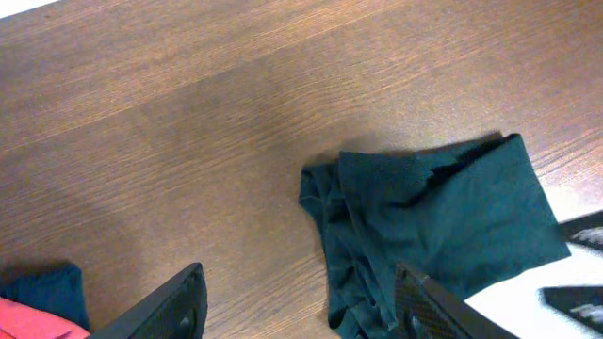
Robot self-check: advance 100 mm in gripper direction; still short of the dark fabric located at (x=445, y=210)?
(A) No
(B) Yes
B

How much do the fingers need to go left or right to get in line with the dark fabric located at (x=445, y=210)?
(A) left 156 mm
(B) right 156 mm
B

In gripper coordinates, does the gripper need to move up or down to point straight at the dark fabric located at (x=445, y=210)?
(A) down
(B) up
A

